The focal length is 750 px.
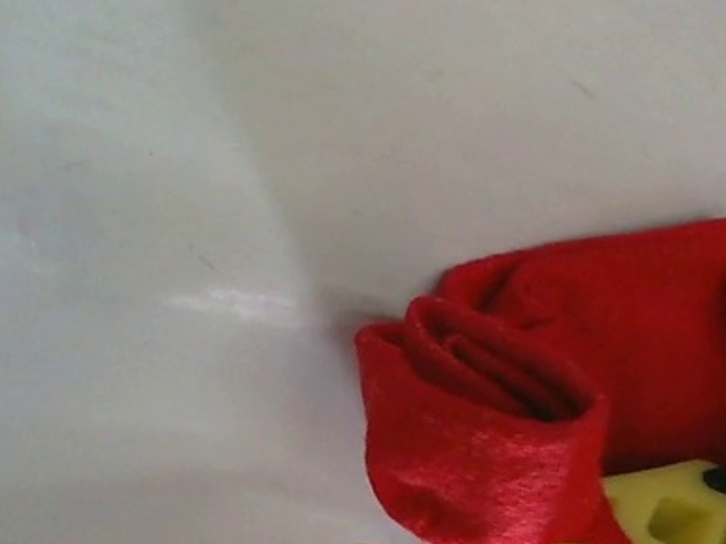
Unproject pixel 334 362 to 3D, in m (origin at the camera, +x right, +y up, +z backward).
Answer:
(-0.005, -0.016, -0.131)

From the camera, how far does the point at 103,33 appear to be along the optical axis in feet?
0.32

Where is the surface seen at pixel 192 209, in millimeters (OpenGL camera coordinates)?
(-24, 9, -112)

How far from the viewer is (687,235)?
0.13 meters

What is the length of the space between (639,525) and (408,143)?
0.08 m

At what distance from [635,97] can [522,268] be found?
35mm

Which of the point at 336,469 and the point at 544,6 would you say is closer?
the point at 544,6

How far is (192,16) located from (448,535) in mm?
81

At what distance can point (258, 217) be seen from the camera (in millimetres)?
115

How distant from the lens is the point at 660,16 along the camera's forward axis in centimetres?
11.7

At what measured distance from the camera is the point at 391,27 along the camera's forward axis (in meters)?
0.11

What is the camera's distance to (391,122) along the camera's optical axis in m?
0.11

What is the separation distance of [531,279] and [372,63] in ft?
0.15

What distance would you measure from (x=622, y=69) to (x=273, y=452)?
0.09 metres

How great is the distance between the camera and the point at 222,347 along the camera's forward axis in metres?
0.12

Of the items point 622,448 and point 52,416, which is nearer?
point 52,416

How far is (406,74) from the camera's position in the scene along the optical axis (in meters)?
0.11

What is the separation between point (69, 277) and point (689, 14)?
10.5 centimetres

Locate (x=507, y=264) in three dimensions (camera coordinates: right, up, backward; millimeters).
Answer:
(26, 1, -130)

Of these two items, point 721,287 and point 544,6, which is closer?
point 544,6

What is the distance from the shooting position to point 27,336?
11.4cm
